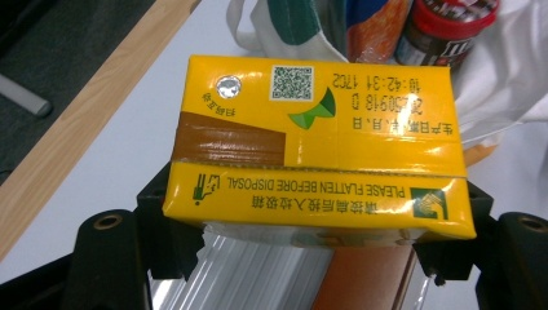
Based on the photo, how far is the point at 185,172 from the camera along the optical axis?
70 mm

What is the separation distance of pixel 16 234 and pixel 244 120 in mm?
376

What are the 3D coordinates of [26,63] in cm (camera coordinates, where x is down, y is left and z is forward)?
(-41.6, 112.5, 126.7)

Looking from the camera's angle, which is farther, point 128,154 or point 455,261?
point 128,154

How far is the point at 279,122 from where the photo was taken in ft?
0.24

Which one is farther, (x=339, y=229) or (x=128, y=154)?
(x=128, y=154)

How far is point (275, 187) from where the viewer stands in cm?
6.8

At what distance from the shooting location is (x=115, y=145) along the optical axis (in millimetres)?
311

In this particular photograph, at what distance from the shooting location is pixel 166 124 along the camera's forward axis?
313 millimetres

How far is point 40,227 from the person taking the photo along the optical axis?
285 millimetres

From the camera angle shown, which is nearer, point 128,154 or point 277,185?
point 277,185

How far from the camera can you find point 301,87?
0.08 metres

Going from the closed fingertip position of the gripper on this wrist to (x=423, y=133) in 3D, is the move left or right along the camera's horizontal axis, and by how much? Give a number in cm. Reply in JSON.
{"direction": "right", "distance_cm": 2.8}

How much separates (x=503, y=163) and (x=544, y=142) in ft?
0.14

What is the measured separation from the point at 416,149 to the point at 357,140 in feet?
0.05

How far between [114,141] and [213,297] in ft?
0.66

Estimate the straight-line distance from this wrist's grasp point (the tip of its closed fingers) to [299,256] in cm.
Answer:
15.5

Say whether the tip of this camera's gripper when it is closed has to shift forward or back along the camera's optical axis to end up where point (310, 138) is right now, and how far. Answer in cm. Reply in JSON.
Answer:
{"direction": "back", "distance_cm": 4.2}

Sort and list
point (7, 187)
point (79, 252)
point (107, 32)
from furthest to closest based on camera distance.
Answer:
1. point (107, 32)
2. point (7, 187)
3. point (79, 252)

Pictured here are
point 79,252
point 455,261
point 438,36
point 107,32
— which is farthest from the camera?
point 107,32

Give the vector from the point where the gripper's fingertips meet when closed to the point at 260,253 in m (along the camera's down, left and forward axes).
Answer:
(0.080, 0.022, 0.136)

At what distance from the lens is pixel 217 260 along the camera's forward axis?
253 millimetres

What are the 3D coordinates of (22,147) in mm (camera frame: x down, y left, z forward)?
(-30, 1012, 1121)

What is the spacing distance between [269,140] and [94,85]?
0.40 meters

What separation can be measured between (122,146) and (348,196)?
0.31 m

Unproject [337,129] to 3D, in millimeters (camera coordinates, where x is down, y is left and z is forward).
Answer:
(-7, -16, 72)

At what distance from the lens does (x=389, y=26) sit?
0.739 feet
